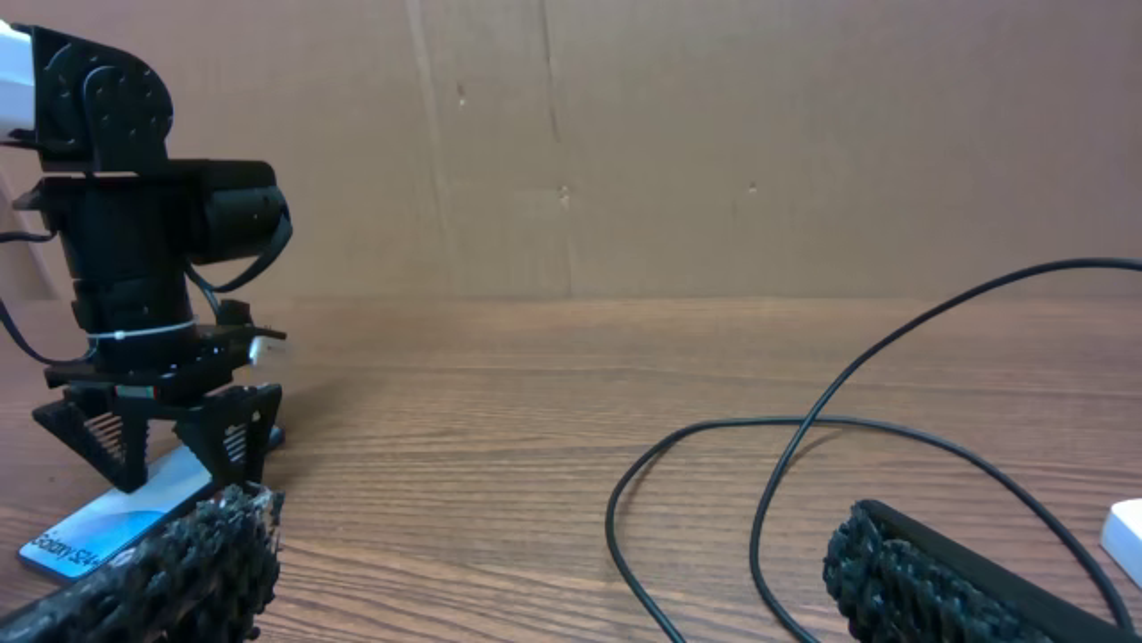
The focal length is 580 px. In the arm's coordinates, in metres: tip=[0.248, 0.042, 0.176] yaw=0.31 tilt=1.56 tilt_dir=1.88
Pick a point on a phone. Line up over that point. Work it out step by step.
Phone: at (120, 517)
Where the gripper would land: below the image
Gap right in the image ~ -0.323 m
Gap up in the image ~ 0.219 m
Image right, in the arm's axes = (cos(yaw), sin(yaw)) = (cos(0.31), sin(0.31)) = (0.952, 0.305)
Image up, in the arm's axes = (-sin(yaw), cos(yaw)) = (-0.305, 0.952)
Move = gap right * image right + gap up * image up = -0.323 * (0.952, 0.305) + 0.219 * (-0.305, 0.952) = (-0.374, 0.110) m
Goal = tip + move = (0.248, 0.042) + (-0.374, 0.110) = (-0.126, 0.152) m
Length of the move = sqrt((-0.374)**2 + 0.110**2) = 0.390 m
Lined up to begin with (within 0.02 m)? 0.390 >= 0.02, so no
